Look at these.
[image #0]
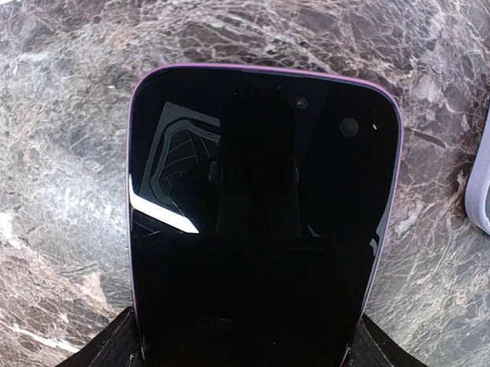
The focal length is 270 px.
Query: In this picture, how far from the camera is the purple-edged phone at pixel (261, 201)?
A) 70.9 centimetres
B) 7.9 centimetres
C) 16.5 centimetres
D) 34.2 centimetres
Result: B
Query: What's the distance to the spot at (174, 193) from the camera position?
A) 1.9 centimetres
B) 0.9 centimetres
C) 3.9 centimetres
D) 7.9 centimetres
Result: D
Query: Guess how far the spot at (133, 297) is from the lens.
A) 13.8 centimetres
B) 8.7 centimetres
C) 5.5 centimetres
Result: B
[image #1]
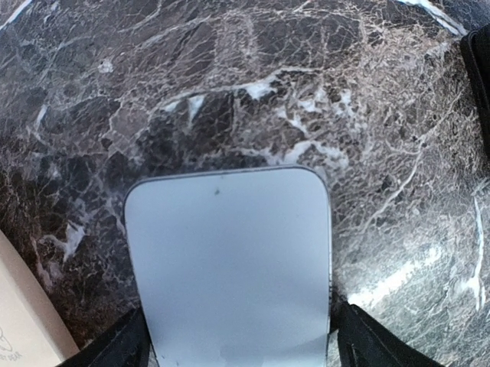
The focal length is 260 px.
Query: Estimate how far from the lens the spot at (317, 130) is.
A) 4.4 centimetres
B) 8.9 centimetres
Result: B
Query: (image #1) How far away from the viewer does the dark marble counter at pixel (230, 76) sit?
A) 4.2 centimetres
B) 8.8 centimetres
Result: B
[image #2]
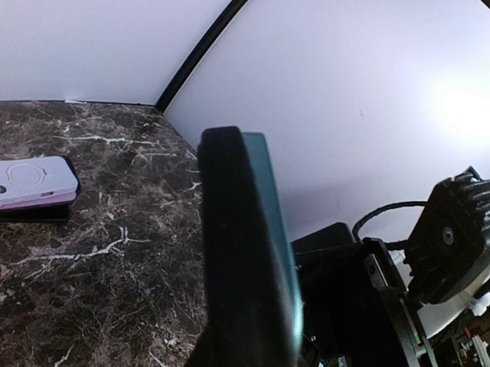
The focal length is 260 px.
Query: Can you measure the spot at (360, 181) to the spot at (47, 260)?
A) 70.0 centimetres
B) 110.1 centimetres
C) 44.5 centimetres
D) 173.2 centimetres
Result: A
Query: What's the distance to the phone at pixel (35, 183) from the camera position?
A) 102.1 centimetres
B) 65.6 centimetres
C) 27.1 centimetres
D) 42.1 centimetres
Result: C
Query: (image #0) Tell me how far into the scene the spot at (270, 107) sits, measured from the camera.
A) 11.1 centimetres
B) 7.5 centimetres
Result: B
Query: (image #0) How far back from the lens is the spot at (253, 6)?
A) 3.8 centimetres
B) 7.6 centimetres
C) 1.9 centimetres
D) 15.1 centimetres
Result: B
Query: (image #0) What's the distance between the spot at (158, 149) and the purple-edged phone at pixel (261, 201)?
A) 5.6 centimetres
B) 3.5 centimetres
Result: B
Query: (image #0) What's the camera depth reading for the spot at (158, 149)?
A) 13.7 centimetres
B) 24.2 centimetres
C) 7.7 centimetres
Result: C
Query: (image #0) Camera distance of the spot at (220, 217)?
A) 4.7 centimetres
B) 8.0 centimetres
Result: B
